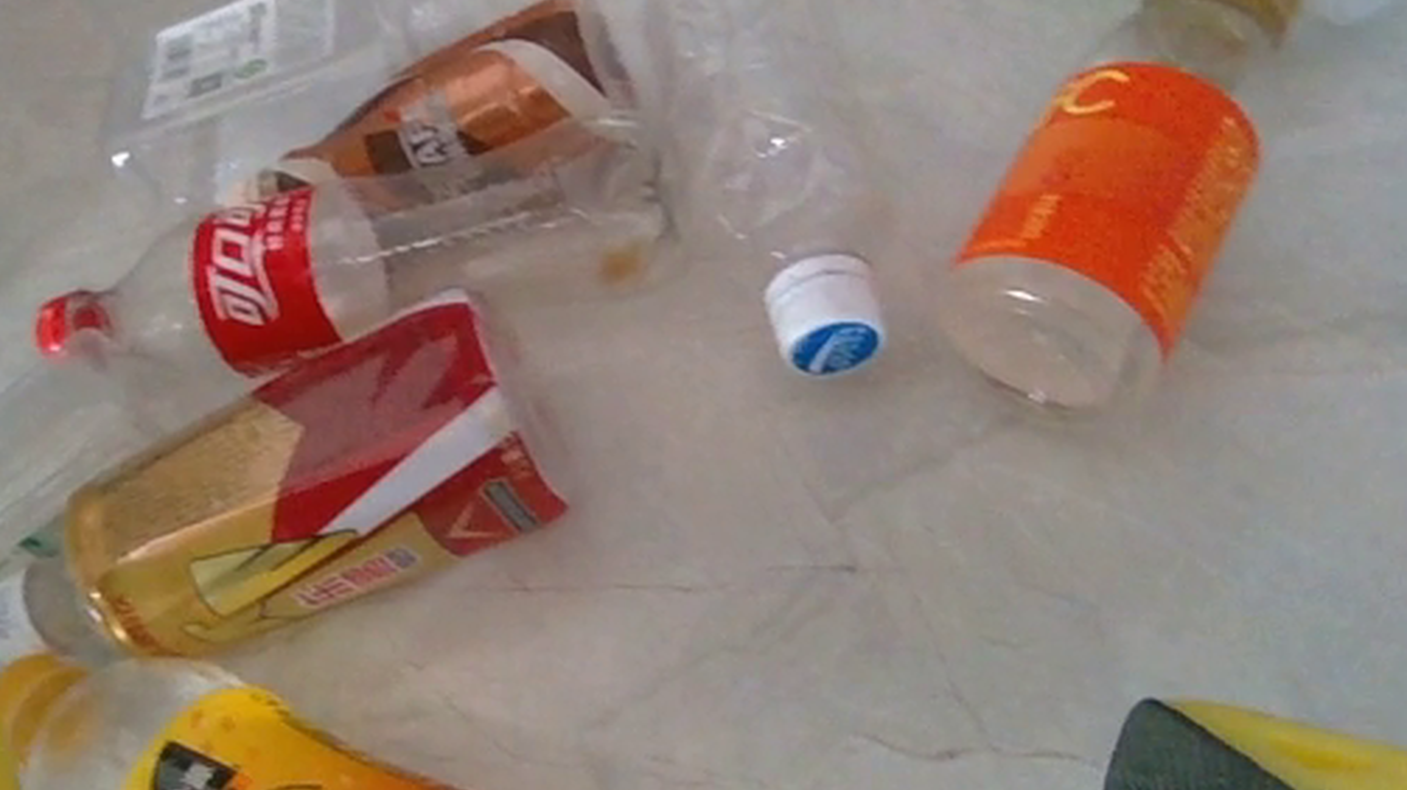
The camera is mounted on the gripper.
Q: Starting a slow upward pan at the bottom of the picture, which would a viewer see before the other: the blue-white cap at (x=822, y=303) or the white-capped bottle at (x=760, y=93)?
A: The blue-white cap.
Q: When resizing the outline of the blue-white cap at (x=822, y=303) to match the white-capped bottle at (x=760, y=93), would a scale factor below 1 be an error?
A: Yes.
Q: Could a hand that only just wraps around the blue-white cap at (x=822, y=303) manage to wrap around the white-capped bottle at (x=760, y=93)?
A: No.
